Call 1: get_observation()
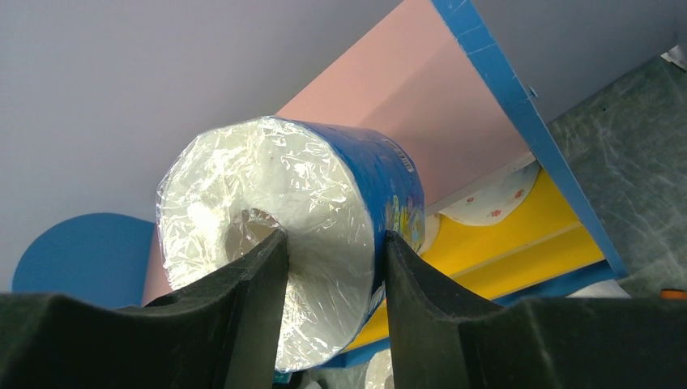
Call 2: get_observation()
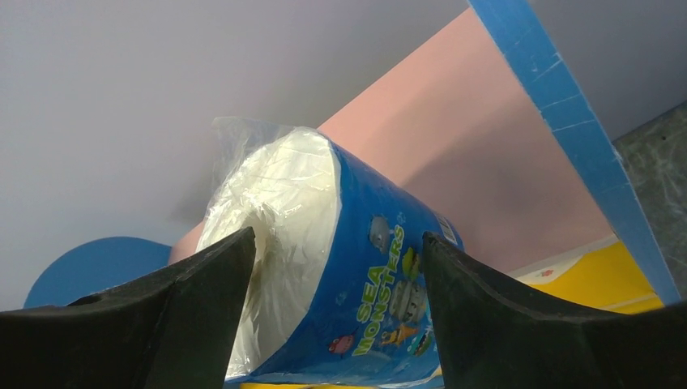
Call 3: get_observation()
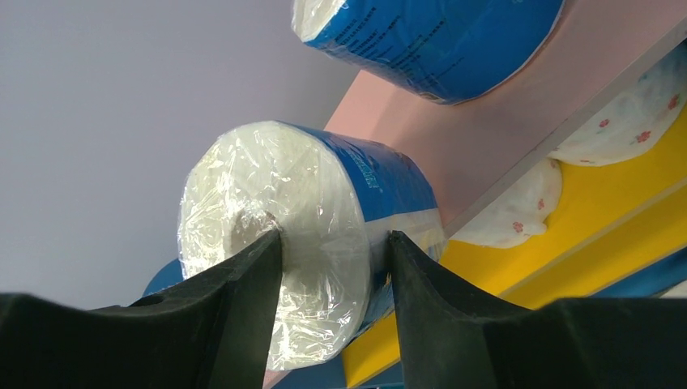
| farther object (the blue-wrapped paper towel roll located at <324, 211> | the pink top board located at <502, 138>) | The pink top board. |
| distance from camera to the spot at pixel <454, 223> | 20.8 centimeters. |
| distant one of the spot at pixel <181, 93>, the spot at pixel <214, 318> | The spot at pixel <181, 93>. |
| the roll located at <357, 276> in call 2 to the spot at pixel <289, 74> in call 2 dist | 30.8 centimeters. |
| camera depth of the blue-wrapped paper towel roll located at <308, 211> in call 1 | 13.3 centimeters. |
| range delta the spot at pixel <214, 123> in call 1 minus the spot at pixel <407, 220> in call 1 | 29.9 centimeters. |
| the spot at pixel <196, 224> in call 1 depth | 15.2 centimeters. |
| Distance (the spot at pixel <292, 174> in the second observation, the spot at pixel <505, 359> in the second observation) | 10.2 centimeters. |
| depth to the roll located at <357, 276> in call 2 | 13.0 centimeters. |
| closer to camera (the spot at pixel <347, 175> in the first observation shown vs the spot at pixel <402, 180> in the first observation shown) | The spot at pixel <347, 175> in the first observation shown. |
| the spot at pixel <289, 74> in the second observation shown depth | 38.4 centimeters. |
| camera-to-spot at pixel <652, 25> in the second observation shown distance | 39.6 centimeters. |
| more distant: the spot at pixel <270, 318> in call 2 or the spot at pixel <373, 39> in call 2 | The spot at pixel <373, 39> in call 2. |
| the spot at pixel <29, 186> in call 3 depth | 40.6 centimeters. |
